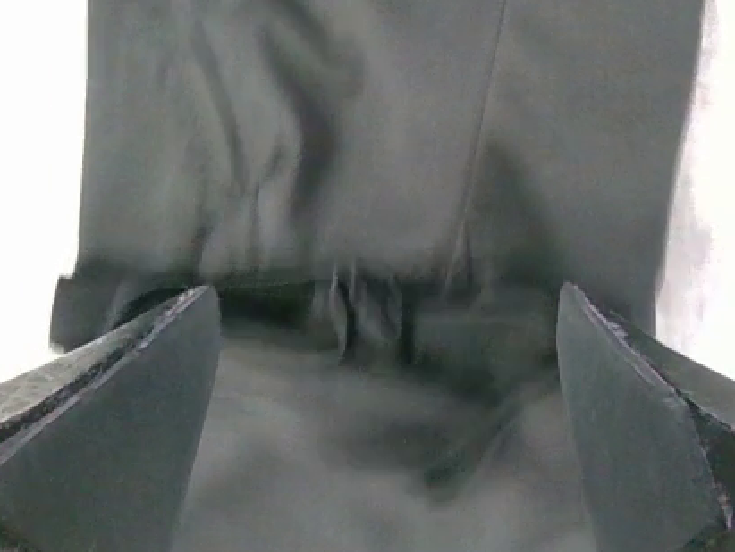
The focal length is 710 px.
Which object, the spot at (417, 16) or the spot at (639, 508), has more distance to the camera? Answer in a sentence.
The spot at (417, 16), it's more distant.
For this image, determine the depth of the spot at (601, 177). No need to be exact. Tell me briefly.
Looks like 18 cm.
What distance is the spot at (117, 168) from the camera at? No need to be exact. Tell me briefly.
25 cm from the camera.
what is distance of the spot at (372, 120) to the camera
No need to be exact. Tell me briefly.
Roughly 20 cm.
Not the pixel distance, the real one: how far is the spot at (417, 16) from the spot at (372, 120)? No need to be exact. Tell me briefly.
Estimated: 3 cm.
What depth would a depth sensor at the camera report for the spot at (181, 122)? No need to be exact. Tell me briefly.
Around 23 cm.
